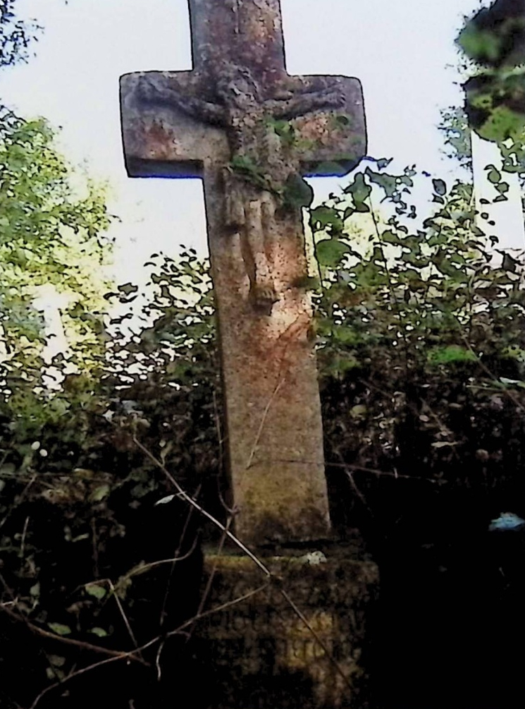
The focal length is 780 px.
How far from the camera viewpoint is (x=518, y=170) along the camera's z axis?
5.14 ft

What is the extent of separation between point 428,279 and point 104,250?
1.19 m

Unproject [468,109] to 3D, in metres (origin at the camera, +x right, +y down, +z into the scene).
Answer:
(0.35, -0.41, 1.32)

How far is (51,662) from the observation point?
5.47 feet

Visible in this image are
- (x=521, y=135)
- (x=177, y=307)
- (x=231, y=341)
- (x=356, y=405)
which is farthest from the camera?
(x=177, y=307)

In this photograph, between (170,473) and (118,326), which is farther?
(118,326)

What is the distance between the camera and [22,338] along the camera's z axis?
2.54m

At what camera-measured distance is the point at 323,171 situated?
1861mm

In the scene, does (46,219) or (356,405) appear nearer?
(356,405)

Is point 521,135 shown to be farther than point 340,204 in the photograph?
No

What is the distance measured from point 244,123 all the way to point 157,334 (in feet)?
2.88

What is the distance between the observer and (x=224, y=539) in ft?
5.59

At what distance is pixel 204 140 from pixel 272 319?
46cm

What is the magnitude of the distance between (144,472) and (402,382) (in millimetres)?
735

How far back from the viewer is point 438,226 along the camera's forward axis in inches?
80.9

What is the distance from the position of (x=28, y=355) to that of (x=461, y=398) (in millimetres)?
1371

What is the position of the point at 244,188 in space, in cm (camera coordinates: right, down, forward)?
(-4, -39, 183)

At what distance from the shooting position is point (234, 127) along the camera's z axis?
1.84 m

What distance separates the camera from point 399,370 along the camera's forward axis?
217 cm

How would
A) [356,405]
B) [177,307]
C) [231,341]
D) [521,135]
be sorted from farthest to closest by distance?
[177,307] → [356,405] → [231,341] → [521,135]

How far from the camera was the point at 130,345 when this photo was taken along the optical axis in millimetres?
2555

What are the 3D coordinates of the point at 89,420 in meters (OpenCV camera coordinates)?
(-0.51, 0.20, 2.30)

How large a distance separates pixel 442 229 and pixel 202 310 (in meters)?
0.84
